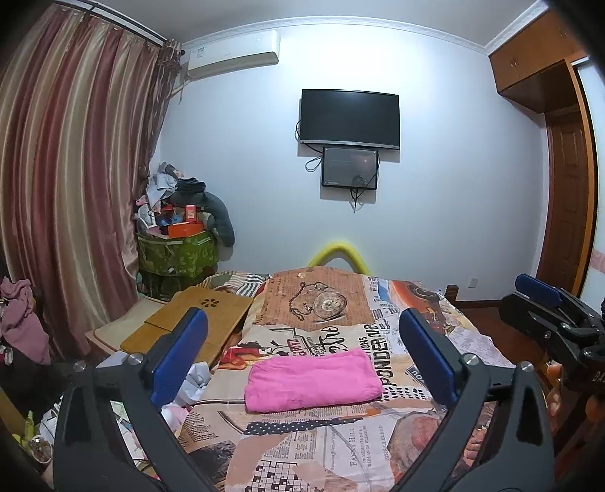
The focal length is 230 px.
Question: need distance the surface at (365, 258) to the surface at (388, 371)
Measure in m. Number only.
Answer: 1.36

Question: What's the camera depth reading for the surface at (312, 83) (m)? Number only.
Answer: 1.50

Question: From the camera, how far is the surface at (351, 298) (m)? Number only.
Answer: 0.89

